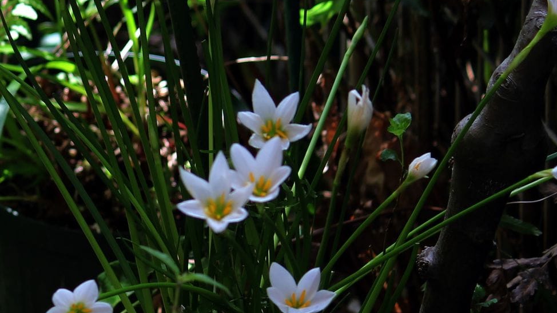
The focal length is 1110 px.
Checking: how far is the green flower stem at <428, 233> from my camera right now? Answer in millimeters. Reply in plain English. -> The green flower stem at <428, 233> lies at roughly 679 mm from the camera.
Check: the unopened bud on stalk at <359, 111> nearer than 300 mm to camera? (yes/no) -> No.
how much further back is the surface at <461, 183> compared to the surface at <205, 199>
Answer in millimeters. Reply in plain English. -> Relative to the surface at <205, 199>, the surface at <461, 183> is further back by 160 mm.
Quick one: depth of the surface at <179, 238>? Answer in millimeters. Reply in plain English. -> The z-distance from the camera to the surface at <179, 238> is 755 mm.
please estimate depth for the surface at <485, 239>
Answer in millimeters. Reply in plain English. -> Looking through the camera, the surface at <485, 239> is about 756 mm away.
